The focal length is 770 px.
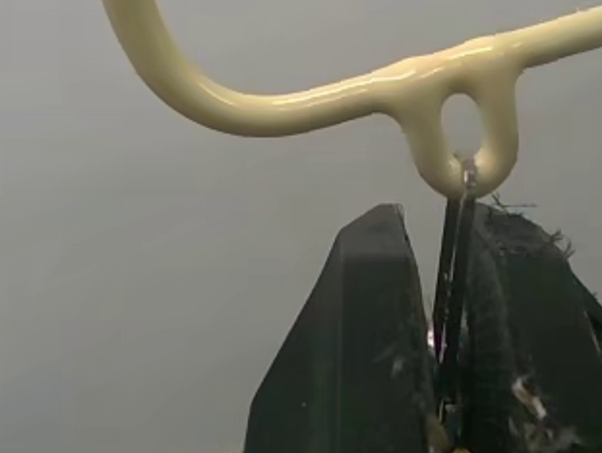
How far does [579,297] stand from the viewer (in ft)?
0.24

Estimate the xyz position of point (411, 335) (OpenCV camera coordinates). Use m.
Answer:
(0.010, 0.010, 0.071)

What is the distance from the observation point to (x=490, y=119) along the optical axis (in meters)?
0.10

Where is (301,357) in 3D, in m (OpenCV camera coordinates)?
(0.000, 0.012, 0.073)

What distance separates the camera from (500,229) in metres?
0.09

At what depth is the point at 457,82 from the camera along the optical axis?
9.4 cm

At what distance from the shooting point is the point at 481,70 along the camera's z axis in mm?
93

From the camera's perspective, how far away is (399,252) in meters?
0.08

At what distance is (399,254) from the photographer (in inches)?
3.28

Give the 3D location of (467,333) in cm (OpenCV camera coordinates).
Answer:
(1.8, 1.2, 8.4)

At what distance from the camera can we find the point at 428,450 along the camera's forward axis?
0.06 meters

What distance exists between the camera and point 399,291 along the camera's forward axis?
77 mm

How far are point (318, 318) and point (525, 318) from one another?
20 millimetres
